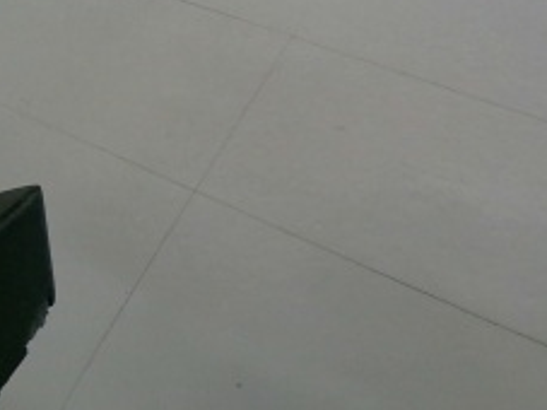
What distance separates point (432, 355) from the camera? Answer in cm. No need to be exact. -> 18
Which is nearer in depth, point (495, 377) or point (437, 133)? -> point (495, 377)
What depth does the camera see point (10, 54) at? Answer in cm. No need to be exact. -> 25
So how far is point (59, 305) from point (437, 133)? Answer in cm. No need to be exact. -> 17
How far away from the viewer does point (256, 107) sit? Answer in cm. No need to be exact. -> 23
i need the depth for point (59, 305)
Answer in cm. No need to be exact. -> 20
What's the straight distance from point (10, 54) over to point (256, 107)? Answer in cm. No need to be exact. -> 13
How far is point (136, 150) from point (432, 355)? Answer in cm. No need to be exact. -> 14
